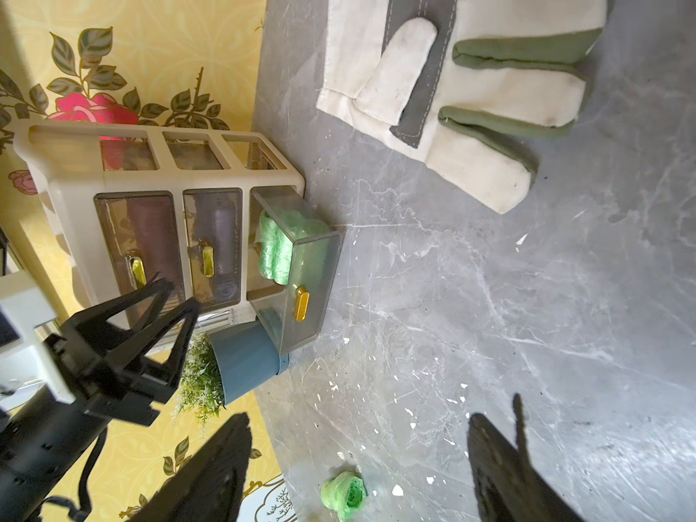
Q: What is the up/down distance the TCP must travel in the tool frame to align with the green roll at (343, 492)? (Unit: millimetres) No need to be exact. Reply in plain English.
A: Looking through the wrist camera, the vertical separation between the gripper's forward line and the green roll at (343, 492) is 374 millimeters down.
Q: Project the fingertip-to-gold handle at (302, 296) vector onto the approach axis: how long is it? (Unit: millimetres) No need to be exact. Reply in plain English.
A: Measured along the approach axis, the fingertips are short of the gold handle at (302, 296) by 237 millimeters.
Q: I'm aiming for the gold handle at (302, 296): left or right from here? Reply in plain English.
A: With respect to the fingers, the gold handle at (302, 296) is located on the left.
